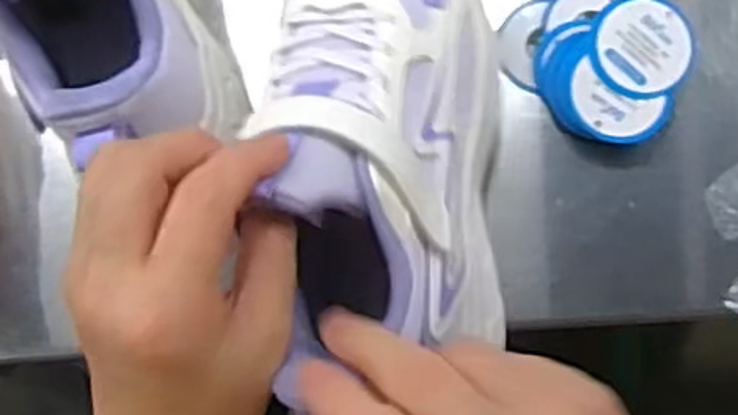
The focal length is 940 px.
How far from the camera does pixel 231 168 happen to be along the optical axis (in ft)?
0.972

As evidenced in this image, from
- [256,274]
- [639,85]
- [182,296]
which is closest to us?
[182,296]

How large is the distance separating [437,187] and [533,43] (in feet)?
0.405

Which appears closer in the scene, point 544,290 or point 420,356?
point 420,356

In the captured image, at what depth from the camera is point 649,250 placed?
442mm

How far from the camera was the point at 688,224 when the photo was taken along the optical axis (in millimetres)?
433

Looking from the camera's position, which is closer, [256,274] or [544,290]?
[256,274]

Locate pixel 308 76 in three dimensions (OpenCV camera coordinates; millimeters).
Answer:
(-23, -51, 371)

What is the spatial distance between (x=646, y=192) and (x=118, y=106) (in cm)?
24.2

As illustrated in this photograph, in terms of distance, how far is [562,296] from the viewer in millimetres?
454

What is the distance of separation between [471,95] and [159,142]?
0.148 m

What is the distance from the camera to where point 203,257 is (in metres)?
0.291

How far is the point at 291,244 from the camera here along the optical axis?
1.090 feet

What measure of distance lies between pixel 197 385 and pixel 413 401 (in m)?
0.068

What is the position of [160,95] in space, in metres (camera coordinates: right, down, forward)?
(-0.083, -0.045, 0.389)

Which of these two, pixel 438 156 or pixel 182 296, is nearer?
pixel 182 296

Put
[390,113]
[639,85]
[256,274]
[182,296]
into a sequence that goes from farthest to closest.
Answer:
[639,85] > [390,113] > [256,274] > [182,296]

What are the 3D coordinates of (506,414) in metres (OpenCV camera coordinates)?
(0.042, 0.063, 0.289)

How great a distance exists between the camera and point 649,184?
0.444 metres

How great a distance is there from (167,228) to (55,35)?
200 millimetres

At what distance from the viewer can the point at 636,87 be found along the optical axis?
0.427 metres

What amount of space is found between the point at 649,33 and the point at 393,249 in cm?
17.7

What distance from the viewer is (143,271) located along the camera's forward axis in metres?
0.294
